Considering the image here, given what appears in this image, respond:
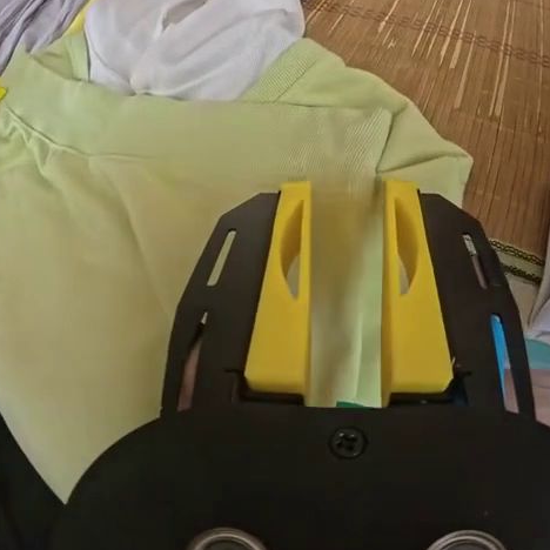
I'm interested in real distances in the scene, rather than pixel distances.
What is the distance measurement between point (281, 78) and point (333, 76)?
0.049 m

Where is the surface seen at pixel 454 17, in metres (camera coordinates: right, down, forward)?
(0.187, -0.273, 0.240)

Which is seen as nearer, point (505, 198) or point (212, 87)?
point (505, 198)

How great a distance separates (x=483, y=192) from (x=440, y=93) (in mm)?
103

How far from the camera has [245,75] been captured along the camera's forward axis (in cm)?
26.6

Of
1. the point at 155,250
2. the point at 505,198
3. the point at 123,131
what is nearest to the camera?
the point at 505,198

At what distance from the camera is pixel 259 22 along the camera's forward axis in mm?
260

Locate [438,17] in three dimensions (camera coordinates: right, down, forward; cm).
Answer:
(17.0, -27.3, 24.5)

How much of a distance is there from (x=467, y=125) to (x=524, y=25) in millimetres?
180

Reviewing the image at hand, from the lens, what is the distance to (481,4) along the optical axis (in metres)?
0.232

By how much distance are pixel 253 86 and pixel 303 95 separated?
5.4cm

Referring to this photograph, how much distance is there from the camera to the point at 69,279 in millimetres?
284

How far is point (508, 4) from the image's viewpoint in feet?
0.725

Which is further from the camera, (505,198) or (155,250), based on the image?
(155,250)

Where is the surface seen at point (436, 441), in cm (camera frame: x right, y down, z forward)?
(2.5, 3.0, 4.9)

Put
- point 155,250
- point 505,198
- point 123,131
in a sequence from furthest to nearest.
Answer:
1. point 123,131
2. point 155,250
3. point 505,198

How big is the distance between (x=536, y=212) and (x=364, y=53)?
0.221 m

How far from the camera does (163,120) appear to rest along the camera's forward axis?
0.953 ft

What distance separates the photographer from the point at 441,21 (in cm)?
24.3

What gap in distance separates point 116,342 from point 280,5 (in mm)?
353

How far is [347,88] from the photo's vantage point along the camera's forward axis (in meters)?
0.225

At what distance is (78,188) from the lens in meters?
0.307

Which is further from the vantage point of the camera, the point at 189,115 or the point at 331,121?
the point at 189,115
